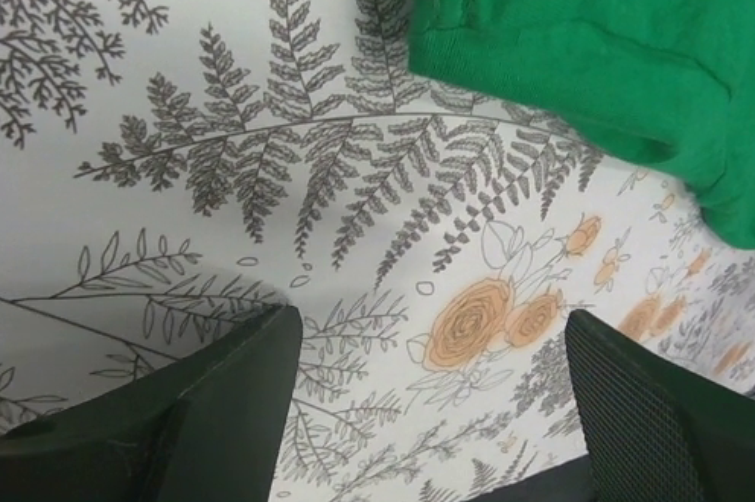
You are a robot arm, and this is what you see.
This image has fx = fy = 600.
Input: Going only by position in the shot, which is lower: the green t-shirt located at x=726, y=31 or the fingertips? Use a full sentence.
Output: The fingertips are lower in the shot.
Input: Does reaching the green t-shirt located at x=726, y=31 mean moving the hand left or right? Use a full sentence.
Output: For alignment with the green t-shirt located at x=726, y=31, the direction of travel is right.
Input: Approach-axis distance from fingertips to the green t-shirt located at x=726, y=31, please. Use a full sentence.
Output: Along the gripper's pointing direction, the green t-shirt located at x=726, y=31 lies ahead of the fingertips by 8 centimetres.
